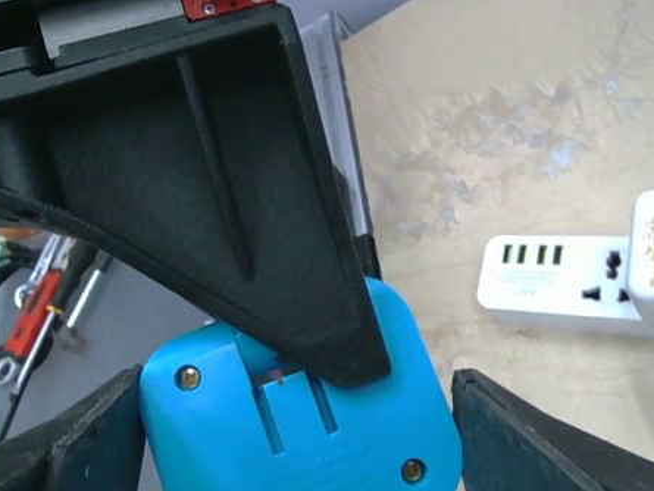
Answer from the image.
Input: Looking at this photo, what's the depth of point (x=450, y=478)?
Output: roughly 11.7 centimeters
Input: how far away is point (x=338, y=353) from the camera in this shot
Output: roughly 13.7 centimeters
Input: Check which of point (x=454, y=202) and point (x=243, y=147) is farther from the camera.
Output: point (x=454, y=202)
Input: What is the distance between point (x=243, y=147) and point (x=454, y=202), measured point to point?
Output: roughly 35.8 centimeters
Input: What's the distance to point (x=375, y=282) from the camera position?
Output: roughly 14.7 centimeters
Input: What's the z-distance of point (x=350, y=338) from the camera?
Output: roughly 13.7 centimeters
